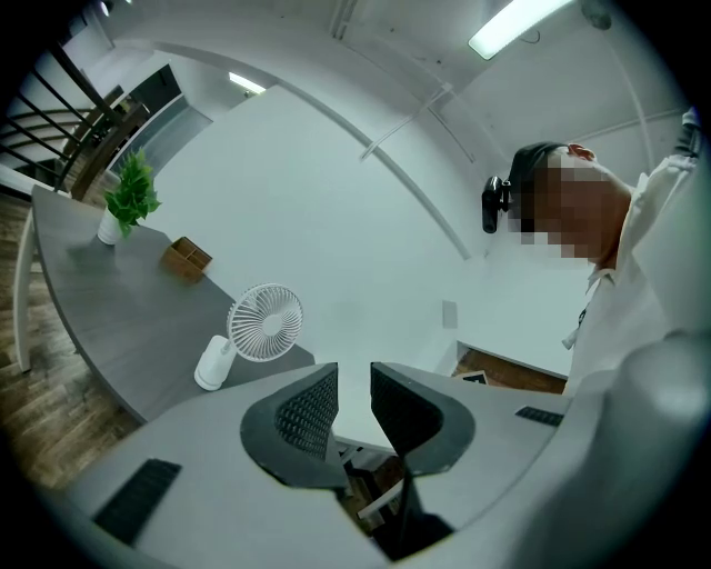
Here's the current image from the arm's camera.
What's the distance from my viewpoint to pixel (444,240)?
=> 1.312 metres.
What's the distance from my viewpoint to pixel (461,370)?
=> 1.128 metres.
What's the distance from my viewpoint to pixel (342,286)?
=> 1.038 metres.
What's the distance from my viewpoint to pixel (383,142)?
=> 1.049 metres.
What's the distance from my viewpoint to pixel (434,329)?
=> 1.301 metres.
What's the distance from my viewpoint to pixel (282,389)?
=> 0.072 metres.
